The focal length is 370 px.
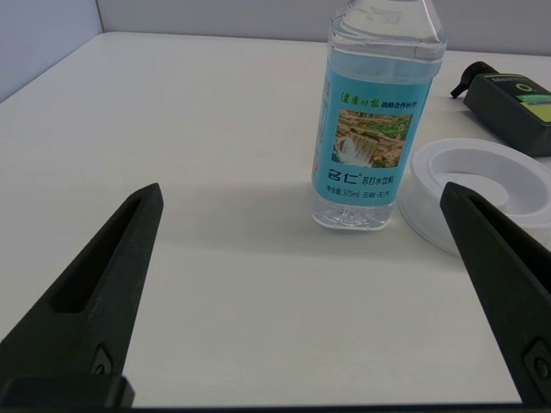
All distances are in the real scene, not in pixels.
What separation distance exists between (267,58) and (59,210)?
360 mm

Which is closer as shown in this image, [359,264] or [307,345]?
[307,345]

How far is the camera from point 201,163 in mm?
315

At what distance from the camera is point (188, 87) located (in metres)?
0.436

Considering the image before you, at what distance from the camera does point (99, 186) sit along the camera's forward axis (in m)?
0.287

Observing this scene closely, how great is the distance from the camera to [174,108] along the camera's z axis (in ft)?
1.287

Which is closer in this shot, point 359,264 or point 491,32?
point 359,264

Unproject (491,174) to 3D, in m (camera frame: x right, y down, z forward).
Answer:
(0.168, -0.025, 0.285)

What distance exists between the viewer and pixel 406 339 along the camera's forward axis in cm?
19.5

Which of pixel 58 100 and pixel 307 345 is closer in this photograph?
pixel 307 345

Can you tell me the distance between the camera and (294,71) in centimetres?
48.9

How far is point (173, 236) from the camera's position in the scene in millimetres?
248

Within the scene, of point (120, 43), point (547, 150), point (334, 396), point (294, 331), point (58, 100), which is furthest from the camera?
point (120, 43)

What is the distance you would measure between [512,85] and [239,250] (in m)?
0.328

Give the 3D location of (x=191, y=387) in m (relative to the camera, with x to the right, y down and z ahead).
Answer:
(-0.039, 0.085, 0.172)

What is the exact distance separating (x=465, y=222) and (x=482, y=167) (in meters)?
0.212

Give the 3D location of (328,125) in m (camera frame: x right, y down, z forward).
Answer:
(0.031, -0.048, 0.218)

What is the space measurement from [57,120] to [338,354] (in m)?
0.342

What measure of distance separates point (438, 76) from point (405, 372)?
43.4 centimetres

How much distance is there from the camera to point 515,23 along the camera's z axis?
55.8cm

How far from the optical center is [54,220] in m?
0.255

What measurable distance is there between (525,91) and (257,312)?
344mm

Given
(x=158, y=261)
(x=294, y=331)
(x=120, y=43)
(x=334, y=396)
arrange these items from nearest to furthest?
(x=334, y=396) → (x=294, y=331) → (x=158, y=261) → (x=120, y=43)
